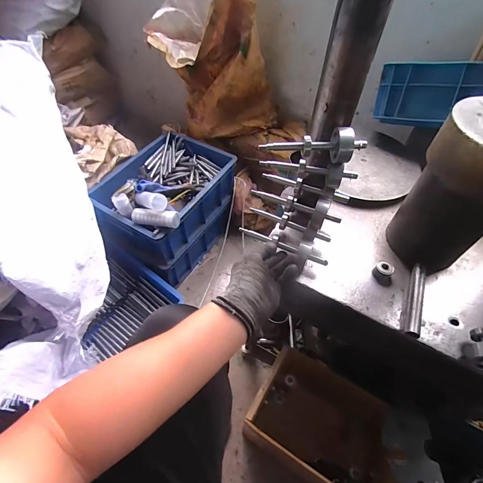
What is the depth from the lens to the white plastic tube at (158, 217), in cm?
78.2
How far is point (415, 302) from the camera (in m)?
0.488
